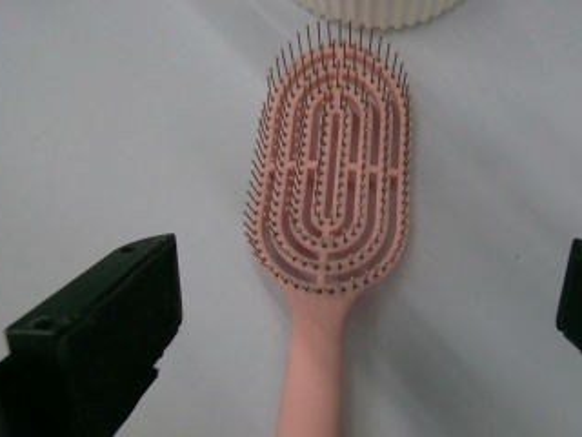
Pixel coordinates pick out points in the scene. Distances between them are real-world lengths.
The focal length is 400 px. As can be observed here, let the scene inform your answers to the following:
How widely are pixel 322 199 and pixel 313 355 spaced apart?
65mm

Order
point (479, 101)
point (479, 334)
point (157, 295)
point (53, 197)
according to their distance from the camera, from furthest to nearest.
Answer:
point (53, 197)
point (479, 101)
point (479, 334)
point (157, 295)

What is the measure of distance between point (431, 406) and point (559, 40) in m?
0.19

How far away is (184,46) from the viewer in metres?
0.22

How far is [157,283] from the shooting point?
0.256 feet

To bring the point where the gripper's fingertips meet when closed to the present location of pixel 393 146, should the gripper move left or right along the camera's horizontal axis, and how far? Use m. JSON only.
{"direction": "right", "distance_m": 0.029}

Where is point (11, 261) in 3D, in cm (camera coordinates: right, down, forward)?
(-13.5, 2.1, 20.5)

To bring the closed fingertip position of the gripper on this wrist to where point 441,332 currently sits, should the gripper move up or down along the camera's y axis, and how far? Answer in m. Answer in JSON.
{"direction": "down", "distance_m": 0.042}

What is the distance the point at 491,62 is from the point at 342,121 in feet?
0.29

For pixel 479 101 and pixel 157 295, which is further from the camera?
pixel 479 101

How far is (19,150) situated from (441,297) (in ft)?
0.74

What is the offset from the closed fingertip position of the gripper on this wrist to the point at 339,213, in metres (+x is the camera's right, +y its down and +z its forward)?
(0.002, -0.008, 0.060)

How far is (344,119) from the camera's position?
0.593 ft

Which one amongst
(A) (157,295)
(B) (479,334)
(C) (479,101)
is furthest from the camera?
(C) (479,101)

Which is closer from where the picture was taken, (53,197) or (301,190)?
(301,190)

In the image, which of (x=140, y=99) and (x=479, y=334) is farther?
(x=140, y=99)

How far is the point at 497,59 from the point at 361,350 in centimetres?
16.0

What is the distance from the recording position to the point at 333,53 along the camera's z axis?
7.25 inches

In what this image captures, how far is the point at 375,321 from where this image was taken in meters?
0.17

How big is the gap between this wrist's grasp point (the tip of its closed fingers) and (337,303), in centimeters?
5.1

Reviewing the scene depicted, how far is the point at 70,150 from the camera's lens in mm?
217

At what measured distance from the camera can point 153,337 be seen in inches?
3.04

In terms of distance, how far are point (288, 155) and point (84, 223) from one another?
106 mm

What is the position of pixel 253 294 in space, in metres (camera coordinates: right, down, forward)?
(-0.016, 0.034, 0.181)

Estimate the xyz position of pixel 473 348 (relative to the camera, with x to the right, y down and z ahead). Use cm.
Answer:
(7.7, 5.5, 16.0)

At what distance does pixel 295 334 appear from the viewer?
0.503 ft

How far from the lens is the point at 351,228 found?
0.549ft
